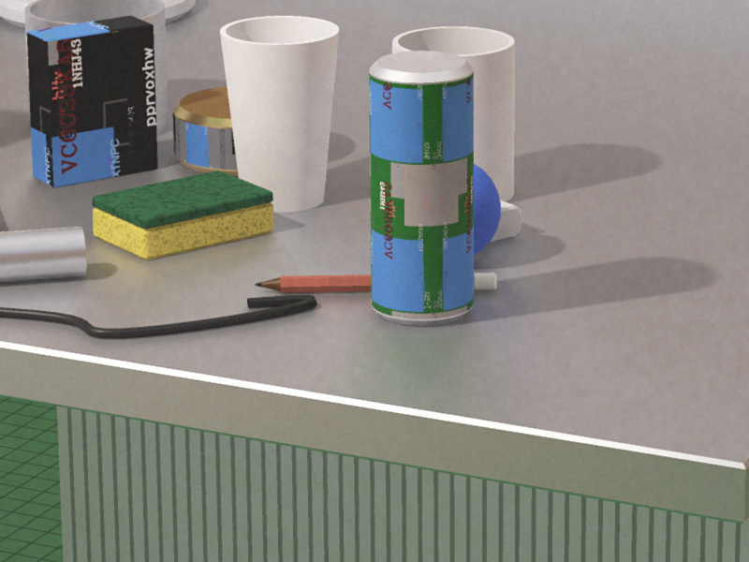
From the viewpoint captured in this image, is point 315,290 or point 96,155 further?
point 96,155

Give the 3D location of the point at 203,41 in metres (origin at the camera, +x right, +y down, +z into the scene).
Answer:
(-0.117, -0.164, 2.293)

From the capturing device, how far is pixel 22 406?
392.3cm

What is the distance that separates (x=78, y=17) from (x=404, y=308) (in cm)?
47.5

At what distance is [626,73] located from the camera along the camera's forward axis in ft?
7.22

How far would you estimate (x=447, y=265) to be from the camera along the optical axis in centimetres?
171.1

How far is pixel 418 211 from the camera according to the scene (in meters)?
1.70

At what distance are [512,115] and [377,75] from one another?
0.24 m

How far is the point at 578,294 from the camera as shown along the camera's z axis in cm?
176.7

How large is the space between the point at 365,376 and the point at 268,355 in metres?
0.06

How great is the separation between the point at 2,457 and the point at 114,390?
6.927 feet

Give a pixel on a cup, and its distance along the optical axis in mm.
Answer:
(282, 104), 1886 mm

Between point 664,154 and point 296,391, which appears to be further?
point 664,154

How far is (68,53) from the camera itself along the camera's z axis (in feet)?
6.38

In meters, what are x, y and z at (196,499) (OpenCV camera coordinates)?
(-0.168, 0.206, 3.163)

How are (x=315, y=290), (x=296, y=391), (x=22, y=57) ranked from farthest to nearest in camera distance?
(x=22, y=57), (x=315, y=290), (x=296, y=391)

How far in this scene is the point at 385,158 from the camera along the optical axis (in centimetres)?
169.7

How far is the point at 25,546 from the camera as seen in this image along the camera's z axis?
3519mm
